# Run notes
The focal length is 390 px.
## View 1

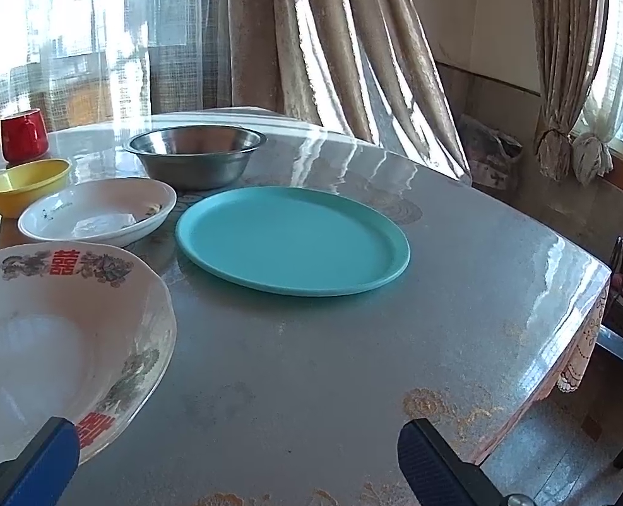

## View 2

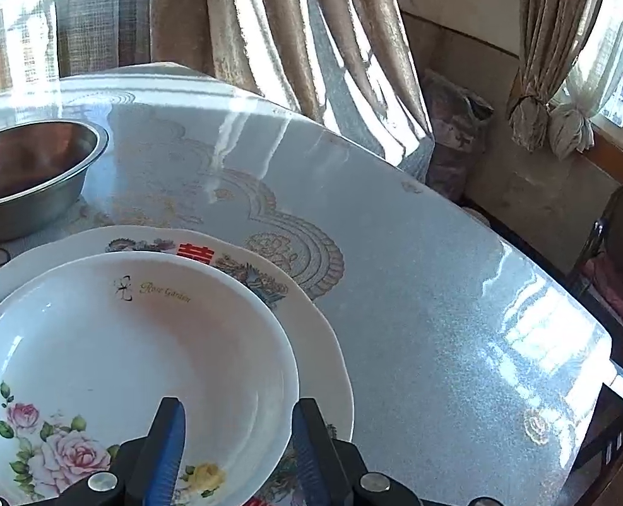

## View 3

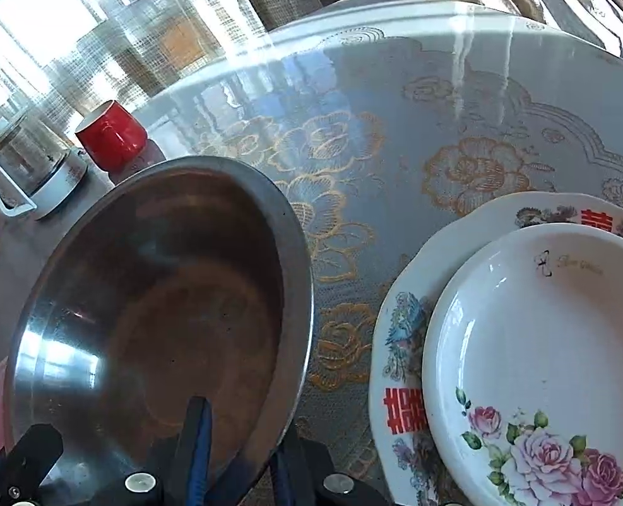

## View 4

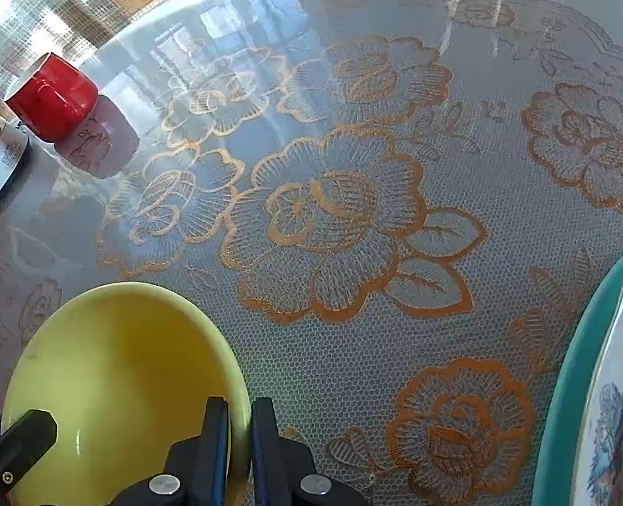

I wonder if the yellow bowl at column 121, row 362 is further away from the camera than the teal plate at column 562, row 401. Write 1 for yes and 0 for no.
1

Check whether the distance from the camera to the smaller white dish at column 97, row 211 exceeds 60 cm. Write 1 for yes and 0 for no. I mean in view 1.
0

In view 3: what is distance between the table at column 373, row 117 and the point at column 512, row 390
I'd say 28.6 cm.

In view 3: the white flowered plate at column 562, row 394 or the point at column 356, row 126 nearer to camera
The white flowered plate at column 562, row 394, I think.

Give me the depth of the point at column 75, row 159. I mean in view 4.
Somewhere near 32.6 cm.

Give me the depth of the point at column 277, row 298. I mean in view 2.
19.8 cm.

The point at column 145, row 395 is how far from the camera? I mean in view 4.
14.9 cm.

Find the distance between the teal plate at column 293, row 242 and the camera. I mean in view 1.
Its depth is about 34.1 cm.

